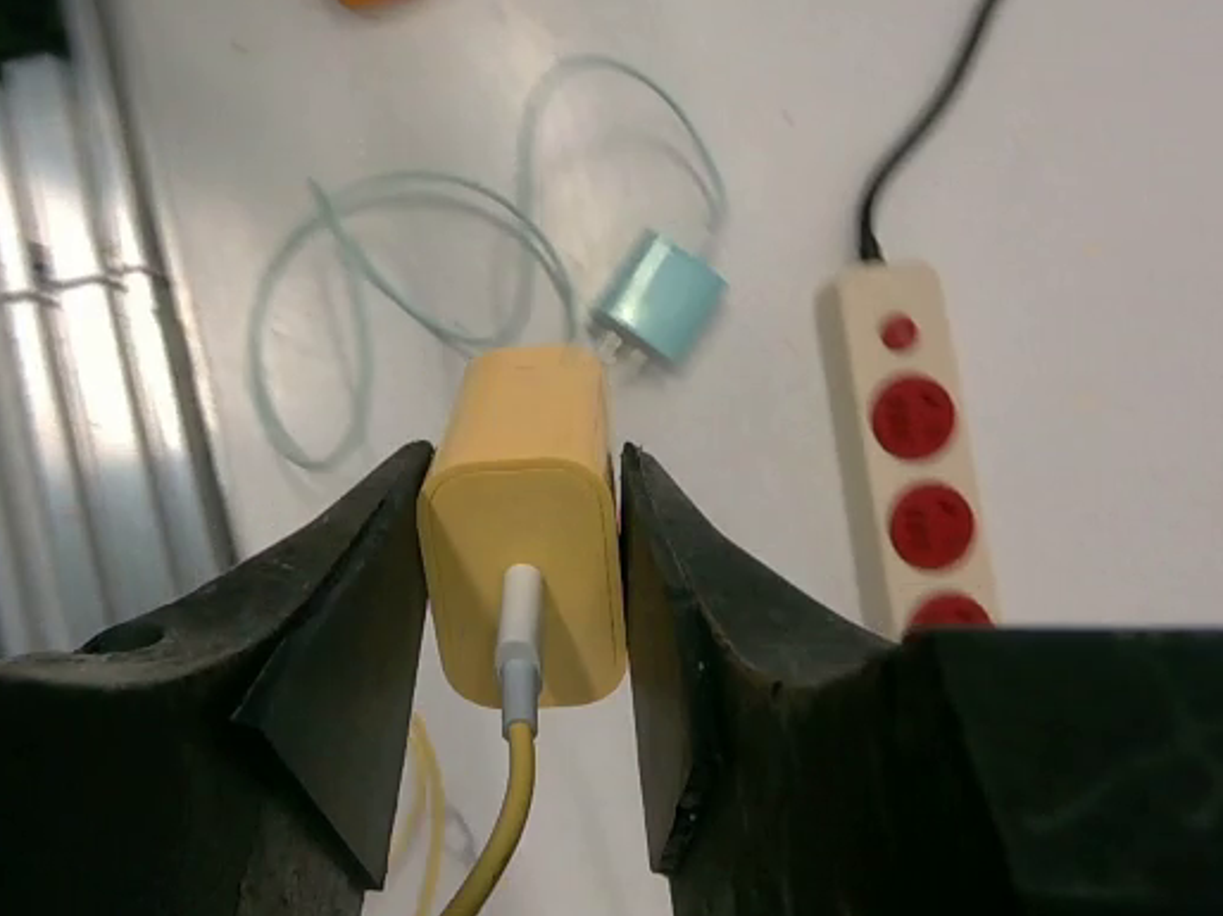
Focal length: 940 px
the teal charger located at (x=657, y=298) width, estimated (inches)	2
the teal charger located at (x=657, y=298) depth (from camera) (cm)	39
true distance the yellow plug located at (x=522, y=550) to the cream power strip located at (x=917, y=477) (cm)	30
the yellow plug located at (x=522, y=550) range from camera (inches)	5
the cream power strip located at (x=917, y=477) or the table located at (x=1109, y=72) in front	cream power strip
